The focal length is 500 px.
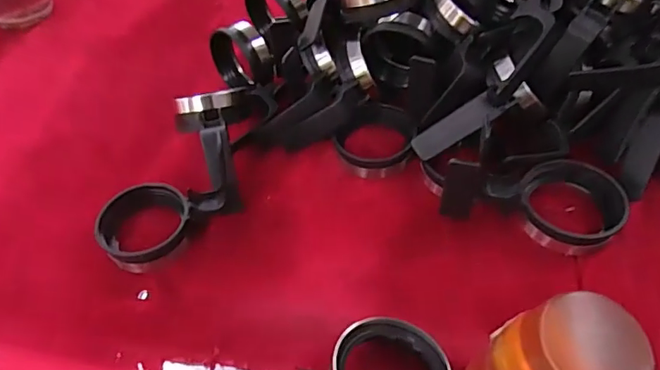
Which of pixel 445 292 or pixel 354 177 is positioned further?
pixel 354 177

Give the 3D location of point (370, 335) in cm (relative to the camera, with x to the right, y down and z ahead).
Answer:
(2.5, 9.5, 31.6)

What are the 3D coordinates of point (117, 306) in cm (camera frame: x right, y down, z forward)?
(-15.9, 9.1, 36.6)

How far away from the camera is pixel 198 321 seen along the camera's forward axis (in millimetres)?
353

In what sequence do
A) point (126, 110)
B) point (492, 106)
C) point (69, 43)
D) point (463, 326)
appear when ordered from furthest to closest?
point (69, 43) > point (126, 110) > point (492, 106) > point (463, 326)

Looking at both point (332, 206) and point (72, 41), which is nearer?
point (332, 206)

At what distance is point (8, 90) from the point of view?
538 millimetres

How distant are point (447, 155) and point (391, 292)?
0.123m

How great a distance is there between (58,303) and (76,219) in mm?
81

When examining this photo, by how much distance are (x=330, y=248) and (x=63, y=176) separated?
26.0cm

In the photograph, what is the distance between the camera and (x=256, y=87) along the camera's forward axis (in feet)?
1.562

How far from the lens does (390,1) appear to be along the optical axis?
1.419 ft

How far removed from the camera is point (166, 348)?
13.50 inches

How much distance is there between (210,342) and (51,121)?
31.5 cm

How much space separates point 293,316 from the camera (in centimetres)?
35.5

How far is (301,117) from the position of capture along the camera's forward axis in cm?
43.7

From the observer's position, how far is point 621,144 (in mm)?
403

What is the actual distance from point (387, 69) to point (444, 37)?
6.4 centimetres

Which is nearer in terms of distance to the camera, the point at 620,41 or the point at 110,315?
the point at 110,315

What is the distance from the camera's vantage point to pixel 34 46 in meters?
0.597

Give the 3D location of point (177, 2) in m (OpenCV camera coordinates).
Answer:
(-0.195, -0.233, 0.629)

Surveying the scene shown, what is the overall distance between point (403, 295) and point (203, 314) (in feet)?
0.478

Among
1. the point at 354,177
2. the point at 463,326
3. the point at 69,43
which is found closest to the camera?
the point at 463,326
